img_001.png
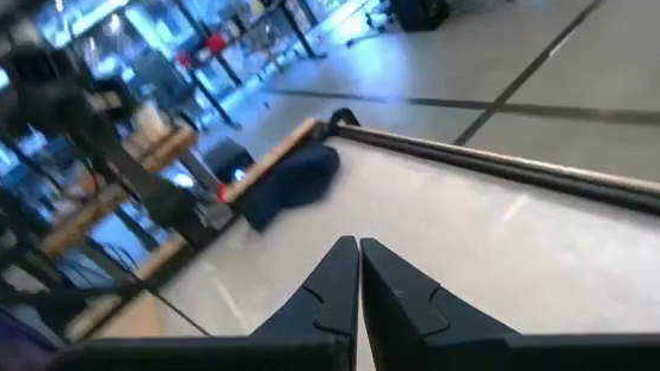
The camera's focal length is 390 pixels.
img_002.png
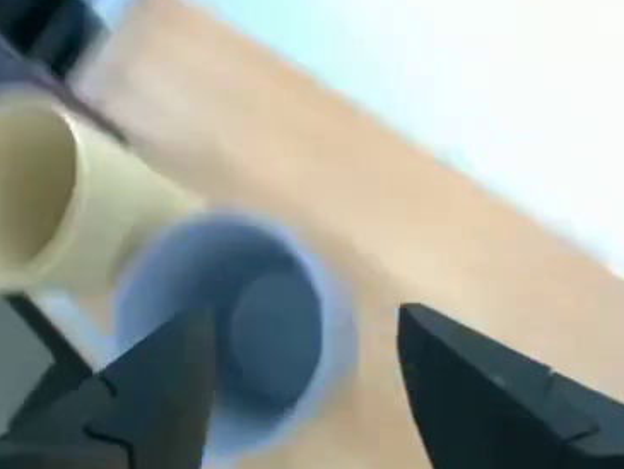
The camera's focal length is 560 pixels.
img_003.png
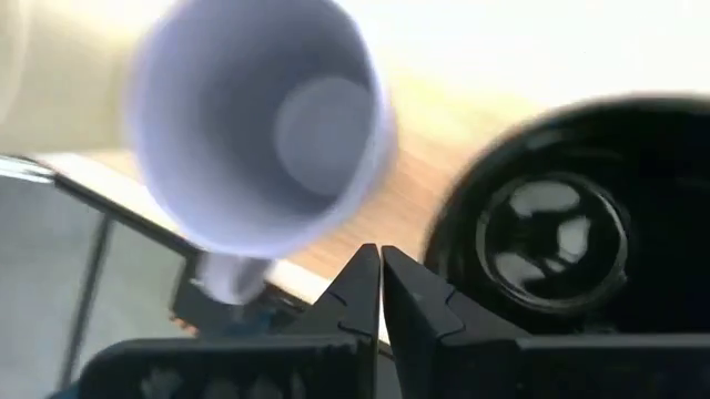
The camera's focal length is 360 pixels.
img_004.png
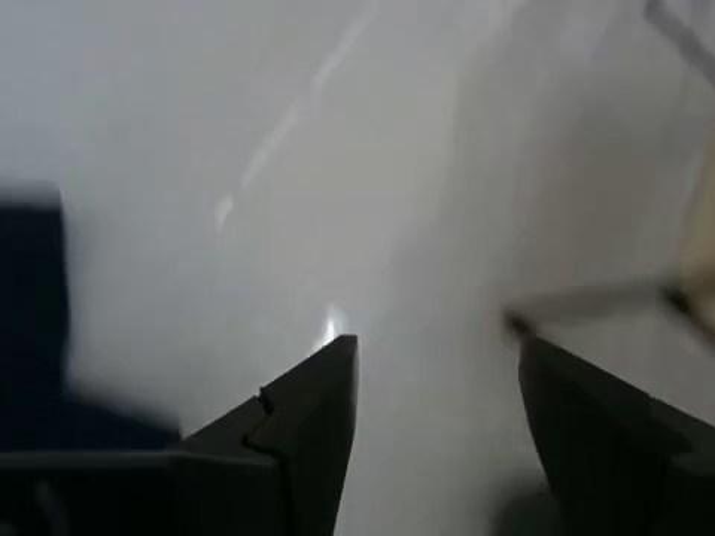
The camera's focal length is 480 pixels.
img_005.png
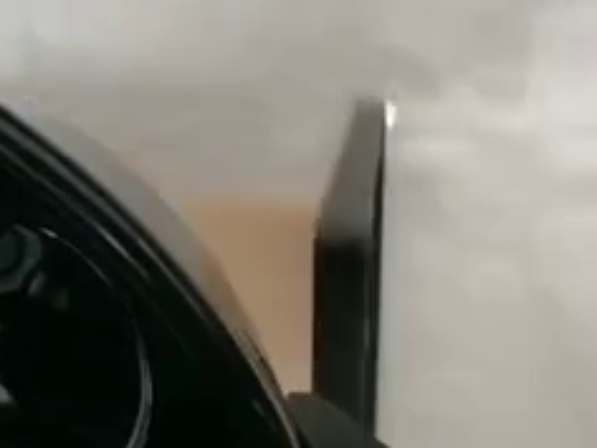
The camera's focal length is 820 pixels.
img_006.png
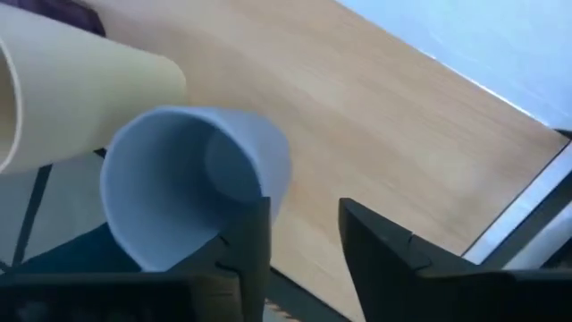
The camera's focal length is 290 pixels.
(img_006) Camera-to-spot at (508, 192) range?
That's 0.19 m.

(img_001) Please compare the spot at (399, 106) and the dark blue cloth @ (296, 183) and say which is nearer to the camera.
Closer: the dark blue cloth @ (296, 183)

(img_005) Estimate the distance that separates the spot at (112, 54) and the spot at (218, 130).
Around 0.05 m, point to point.

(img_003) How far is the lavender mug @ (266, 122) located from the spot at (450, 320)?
It comes to 0.15 m.

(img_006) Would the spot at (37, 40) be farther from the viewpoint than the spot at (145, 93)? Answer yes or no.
no

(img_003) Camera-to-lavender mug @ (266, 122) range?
Roughly 0.19 m.

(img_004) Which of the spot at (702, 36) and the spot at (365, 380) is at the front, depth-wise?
Looks like the spot at (365, 380).

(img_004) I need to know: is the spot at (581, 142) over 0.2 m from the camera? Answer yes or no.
yes

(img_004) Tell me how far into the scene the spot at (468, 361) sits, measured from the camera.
Depth: 0.35 m.

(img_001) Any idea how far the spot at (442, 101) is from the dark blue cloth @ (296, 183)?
Just about 2.08 m.

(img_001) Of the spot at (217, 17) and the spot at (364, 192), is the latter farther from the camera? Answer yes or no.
no

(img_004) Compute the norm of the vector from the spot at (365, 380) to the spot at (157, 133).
About 0.21 m, straight-line.

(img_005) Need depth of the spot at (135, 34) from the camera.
Maybe 0.34 m.

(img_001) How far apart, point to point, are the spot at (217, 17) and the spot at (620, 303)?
4.59 m or so.

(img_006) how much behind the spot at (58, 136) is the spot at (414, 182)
0.08 m, approximately.

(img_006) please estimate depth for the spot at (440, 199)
0.20 m or so.

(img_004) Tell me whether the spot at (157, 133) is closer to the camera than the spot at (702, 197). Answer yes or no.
no

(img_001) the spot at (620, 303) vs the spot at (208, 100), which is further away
The spot at (208, 100).

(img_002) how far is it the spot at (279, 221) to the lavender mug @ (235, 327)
approx 0.06 m

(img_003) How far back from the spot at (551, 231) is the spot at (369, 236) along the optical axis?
0.04 m behind.

